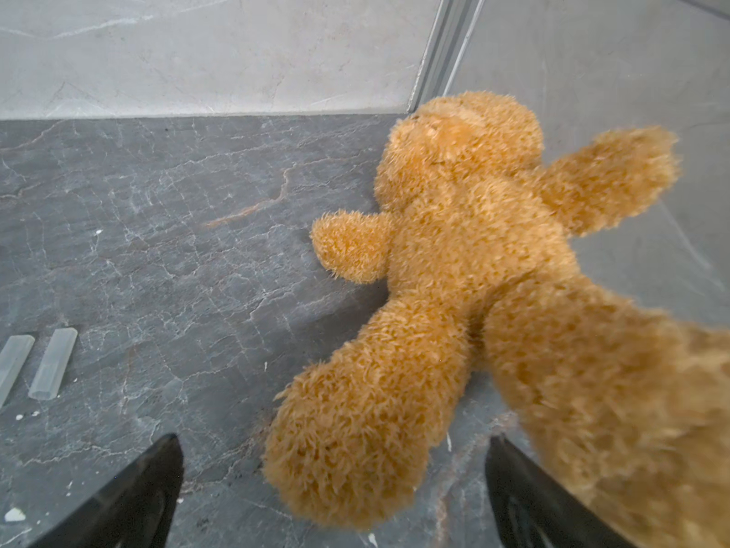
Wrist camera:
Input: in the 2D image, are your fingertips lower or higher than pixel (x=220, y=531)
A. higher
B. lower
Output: A
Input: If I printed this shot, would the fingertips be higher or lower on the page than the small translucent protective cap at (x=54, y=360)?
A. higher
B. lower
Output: B
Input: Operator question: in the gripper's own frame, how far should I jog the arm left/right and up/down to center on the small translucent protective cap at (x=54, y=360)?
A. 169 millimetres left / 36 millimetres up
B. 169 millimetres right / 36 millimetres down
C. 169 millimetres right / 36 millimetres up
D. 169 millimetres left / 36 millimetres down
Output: D
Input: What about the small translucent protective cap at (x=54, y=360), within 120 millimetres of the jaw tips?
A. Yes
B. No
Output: B
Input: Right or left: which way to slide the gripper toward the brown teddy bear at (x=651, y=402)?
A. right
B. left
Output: A
